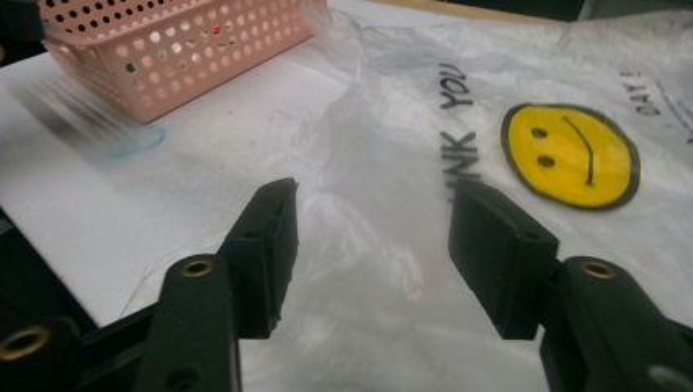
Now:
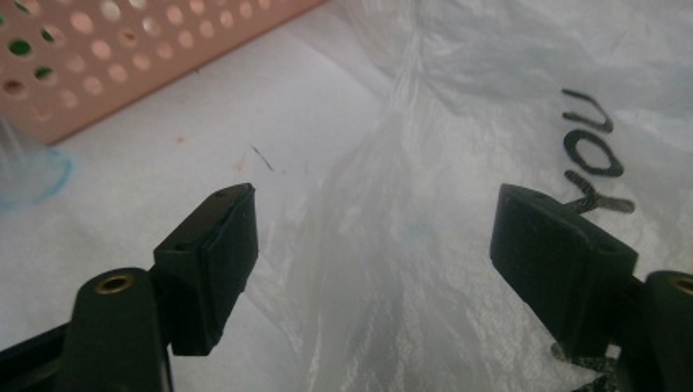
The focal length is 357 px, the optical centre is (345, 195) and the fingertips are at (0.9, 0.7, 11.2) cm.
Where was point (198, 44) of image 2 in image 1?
[231, 65]
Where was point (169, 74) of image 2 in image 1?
[214, 83]
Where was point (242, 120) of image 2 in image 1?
[266, 100]
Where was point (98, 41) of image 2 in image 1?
[168, 66]
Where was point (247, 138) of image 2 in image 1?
[272, 106]
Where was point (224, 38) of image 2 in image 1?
[245, 62]
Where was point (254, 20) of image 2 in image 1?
[262, 51]
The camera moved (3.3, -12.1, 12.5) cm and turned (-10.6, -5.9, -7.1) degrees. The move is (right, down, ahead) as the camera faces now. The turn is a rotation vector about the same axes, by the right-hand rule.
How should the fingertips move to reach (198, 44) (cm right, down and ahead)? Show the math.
Match in image 1: (231, 65)
Lens distortion: small
Without the rotation = (231, 65) rotated by (10.6, 5.9, 7.1) degrees = (284, -24)
Shift in x = 284 - 198 = 86 px
Pixels from centre = 284 - 345 = -61 px
Depth = (focal length * move right - pixels from centre * move ahead) / shift = (357 * 3.3 - (-61) * 12.5) / 86 = (1178.1 - (-762.5)) / 86 = 1940.6 / 86 = 22.6 cm
Right of the camera ≈ -9.4 cm
Down from the camera ≈ -9.7 cm
Offset = (right, down, depth) - fingertips = (-9.4, -9.7, 22.6) - (0.9, 0.7, 11.2) = (-10.3, -10.4, 11.4) cm
Between the fingers? no
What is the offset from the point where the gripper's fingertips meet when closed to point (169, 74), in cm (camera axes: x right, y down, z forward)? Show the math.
Match in image 1: (214, 83)
Lens distortion: small
Without the rotation = (214, 83) rotated by (10.6, 5.9, 7.1) degrees = (265, -4)
Shift in x = 265 - 169 = 96 px
Pixels from centre = 265 - 345 = -80 px
Depth = (focal length * move right - pixels from centre * move ahead) / shift = (357 * 3.3 - (-80) * 12.5) / 96 = (1178.1 - (-1000)) / 96 = 2178.1 / 96 = 22.7 cm
Right of the camera ≈ -11.3 cm
Down from the camera ≈ -7.8 cm
Offset = (right, down, depth) - fingertips = (-11.3, -7.8, 22.7) - (0.9, 0.7, 11.2) = (-12.2, -8.5, 11.5) cm
Between the fingers? no
